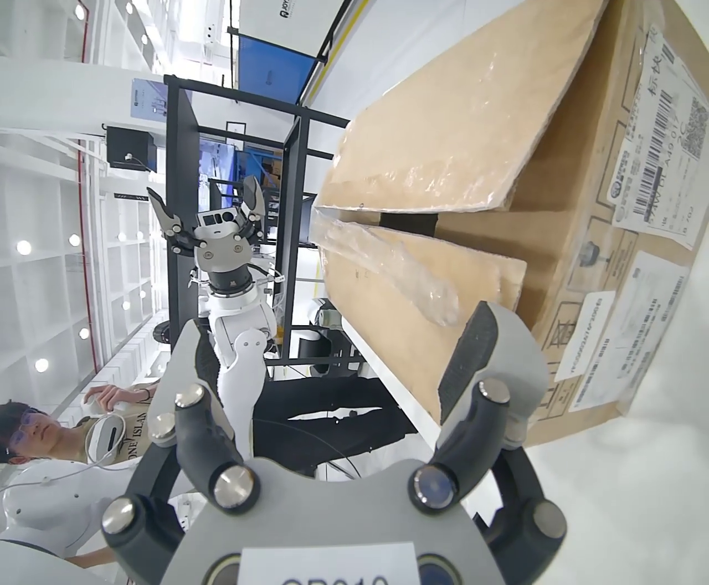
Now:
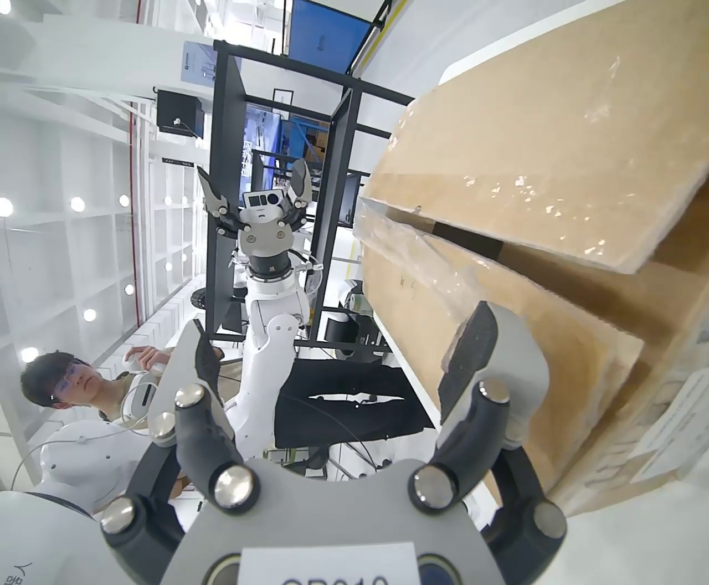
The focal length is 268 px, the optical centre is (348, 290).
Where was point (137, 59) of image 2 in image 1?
[83, 97]
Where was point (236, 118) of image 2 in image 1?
[190, 149]
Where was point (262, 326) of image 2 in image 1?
[229, 343]
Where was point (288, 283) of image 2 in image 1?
[251, 296]
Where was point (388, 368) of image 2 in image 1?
[364, 380]
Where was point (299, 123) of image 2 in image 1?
[254, 153]
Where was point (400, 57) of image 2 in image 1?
[347, 86]
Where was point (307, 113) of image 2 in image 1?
[260, 141]
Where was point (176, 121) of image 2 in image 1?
[127, 156]
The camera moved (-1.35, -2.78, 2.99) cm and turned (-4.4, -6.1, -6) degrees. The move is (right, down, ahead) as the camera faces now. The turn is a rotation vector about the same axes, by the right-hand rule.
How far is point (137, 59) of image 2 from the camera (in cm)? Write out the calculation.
Match in image 1: (83, 97)
Lens distortion: too large to triangulate
Estimated depth ≈ 300.0 cm
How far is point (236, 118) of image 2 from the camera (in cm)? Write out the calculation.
Match in image 1: (190, 149)
Lens distortion: too large to triangulate
Estimated depth ≈ 79.8 cm
